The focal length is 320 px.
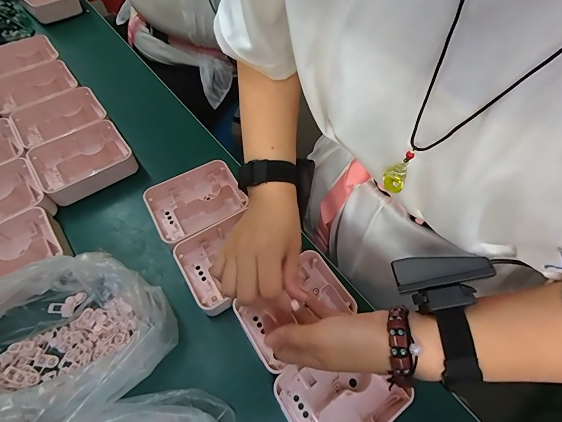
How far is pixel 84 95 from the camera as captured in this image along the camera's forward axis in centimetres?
54.8

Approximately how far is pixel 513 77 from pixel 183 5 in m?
0.760

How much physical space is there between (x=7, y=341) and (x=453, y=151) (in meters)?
0.488

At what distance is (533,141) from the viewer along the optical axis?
0.497 feet

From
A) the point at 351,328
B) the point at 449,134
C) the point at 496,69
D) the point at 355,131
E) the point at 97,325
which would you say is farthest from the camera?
the point at 97,325

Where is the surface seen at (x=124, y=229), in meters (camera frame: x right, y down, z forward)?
(-0.226, 0.026, 0.467)

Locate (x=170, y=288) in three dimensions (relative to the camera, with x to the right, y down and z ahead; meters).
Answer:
(-0.147, 0.102, 0.436)

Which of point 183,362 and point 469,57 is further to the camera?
point 183,362

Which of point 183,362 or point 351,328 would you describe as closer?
point 351,328

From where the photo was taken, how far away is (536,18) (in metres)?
0.132

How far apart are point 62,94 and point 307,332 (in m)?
0.563

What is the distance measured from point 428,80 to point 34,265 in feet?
1.380

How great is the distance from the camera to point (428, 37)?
16.3 cm

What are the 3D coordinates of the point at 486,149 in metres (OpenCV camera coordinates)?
(0.115, -0.035, 0.174)

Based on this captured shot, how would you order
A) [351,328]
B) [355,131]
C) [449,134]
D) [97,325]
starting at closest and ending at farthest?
[449,134] < [355,131] < [351,328] < [97,325]

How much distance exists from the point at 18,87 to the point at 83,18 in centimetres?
32.2

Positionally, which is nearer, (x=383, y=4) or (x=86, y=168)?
(x=383, y=4)

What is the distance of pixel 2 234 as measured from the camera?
426 mm

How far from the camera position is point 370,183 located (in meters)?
0.334

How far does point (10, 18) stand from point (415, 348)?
0.944m

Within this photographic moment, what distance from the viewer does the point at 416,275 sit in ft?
0.834

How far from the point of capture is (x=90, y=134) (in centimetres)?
51.1

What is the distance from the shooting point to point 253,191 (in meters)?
0.325
